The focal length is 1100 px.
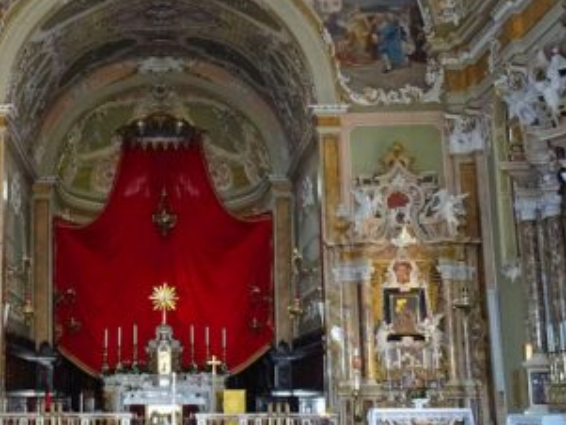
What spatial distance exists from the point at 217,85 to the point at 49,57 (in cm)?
617

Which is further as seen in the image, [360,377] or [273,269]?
[273,269]

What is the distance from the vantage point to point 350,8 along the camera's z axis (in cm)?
2117

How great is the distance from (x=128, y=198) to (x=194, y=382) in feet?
20.5

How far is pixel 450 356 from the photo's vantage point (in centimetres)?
1982

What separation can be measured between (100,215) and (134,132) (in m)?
2.39

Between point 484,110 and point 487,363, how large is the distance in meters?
4.35

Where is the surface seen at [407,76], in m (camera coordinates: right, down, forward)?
(2.33, -2.59, 21.03)

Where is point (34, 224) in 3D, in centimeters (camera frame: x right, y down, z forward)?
(-620, 32, 2705)

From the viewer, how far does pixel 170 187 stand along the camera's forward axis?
29.0 meters

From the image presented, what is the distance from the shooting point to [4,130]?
66.3 ft

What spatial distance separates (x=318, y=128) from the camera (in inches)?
822

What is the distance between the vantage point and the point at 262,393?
27120 millimetres

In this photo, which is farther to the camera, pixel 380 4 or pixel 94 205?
pixel 94 205

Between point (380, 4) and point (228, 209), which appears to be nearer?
point (380, 4)

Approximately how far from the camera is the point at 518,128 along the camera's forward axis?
1652cm

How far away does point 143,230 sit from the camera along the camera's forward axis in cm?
2863

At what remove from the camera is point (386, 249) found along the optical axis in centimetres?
2019

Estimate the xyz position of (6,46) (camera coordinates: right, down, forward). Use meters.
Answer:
(-5.25, -3.16, 20.30)

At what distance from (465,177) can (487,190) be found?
962 mm

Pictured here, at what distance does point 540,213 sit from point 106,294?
1530cm
